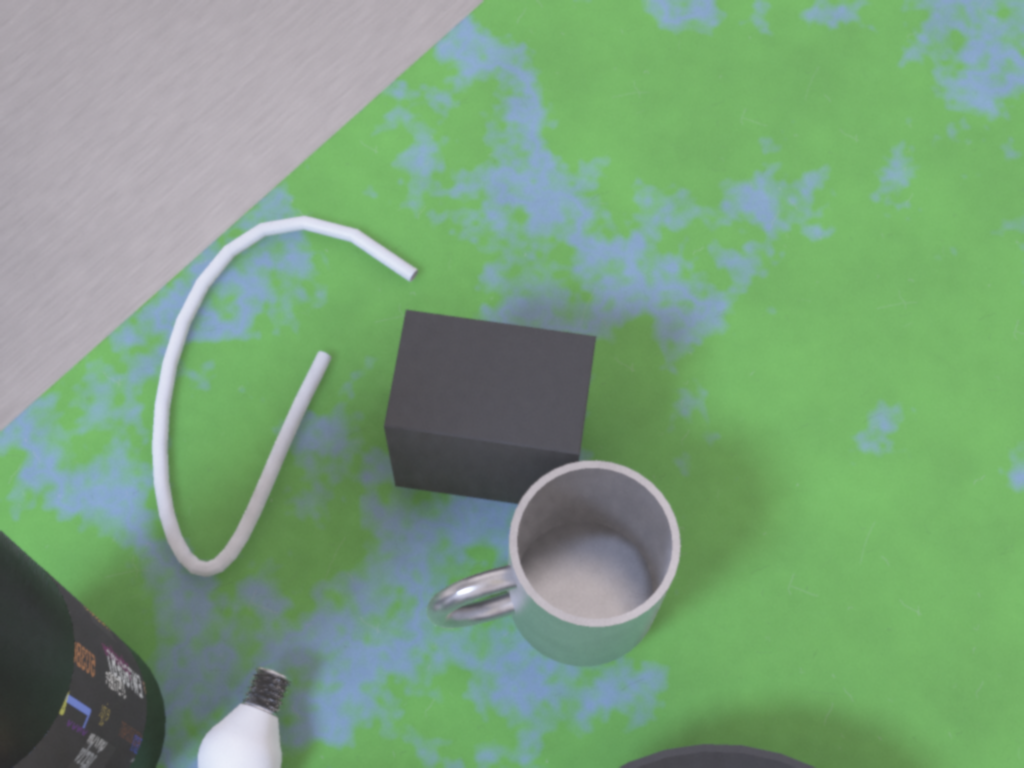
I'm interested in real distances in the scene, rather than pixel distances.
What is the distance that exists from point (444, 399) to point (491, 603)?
0.09 m

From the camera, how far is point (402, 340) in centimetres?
63.4

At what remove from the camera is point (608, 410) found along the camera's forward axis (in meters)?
0.71

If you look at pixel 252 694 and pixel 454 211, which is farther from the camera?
pixel 454 211

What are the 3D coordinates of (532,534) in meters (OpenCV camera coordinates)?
(0.009, 0.066, 0.672)

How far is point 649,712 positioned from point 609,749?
2.4 cm

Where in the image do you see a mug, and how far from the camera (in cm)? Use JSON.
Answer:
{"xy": [577, 566], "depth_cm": 68.2}

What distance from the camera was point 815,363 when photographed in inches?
28.47

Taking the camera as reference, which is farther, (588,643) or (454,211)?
(454,211)

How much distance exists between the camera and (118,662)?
582 mm

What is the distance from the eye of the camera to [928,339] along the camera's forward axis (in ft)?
2.39

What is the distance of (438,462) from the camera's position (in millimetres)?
655

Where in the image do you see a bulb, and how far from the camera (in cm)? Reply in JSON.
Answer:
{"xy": [249, 728], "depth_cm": 62.9}

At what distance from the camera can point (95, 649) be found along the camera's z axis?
54.6cm

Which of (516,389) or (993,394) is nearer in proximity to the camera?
(516,389)

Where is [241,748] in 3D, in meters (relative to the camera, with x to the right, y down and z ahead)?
(-0.110, 0.148, 0.623)

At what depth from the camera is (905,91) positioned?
0.78 m

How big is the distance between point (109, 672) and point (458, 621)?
0.15 meters

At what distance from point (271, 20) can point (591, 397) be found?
1.18 meters
